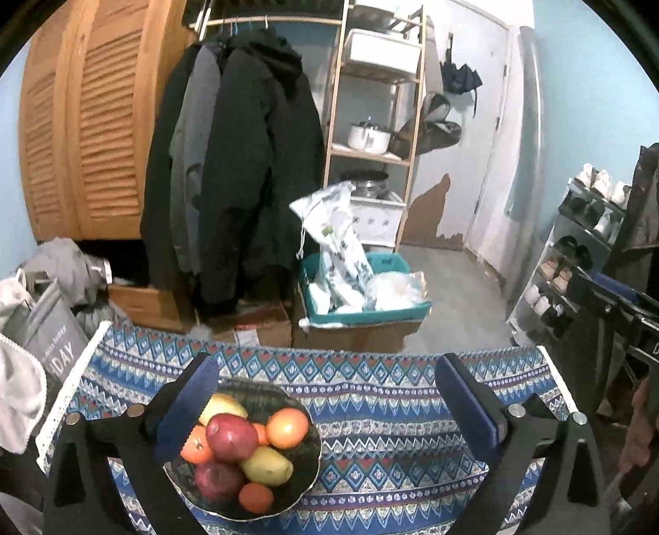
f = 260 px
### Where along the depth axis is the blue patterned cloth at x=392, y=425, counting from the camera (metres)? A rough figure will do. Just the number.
0.38

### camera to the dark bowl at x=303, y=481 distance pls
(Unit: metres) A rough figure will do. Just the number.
0.27

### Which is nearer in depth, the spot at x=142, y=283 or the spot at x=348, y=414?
spot at x=348, y=414

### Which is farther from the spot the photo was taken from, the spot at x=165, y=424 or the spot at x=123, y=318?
spot at x=123, y=318

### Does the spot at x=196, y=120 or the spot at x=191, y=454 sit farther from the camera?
spot at x=196, y=120

